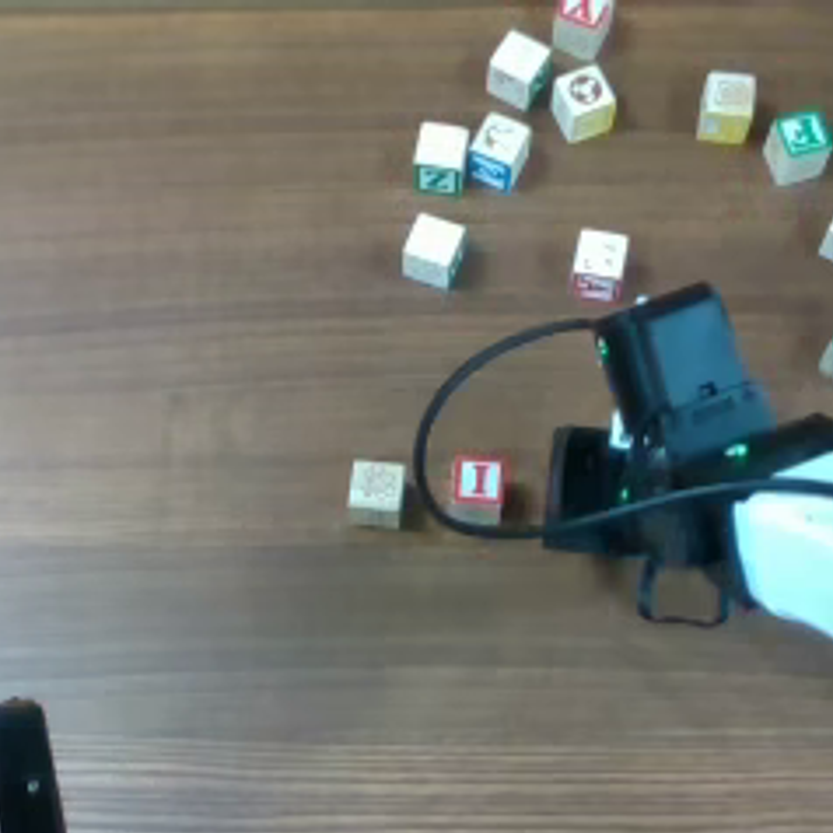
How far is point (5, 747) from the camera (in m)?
0.536
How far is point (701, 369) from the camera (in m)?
0.717
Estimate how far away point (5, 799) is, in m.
0.536
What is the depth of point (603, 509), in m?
0.844
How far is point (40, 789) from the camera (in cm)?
53.5
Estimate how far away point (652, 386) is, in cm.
73.6
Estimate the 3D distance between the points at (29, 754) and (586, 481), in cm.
39.6
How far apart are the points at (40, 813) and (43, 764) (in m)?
0.017
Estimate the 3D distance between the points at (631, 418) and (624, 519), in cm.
7.9
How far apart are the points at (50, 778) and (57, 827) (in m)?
0.017
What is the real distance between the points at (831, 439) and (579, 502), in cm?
19.5
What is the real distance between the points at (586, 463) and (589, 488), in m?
0.013
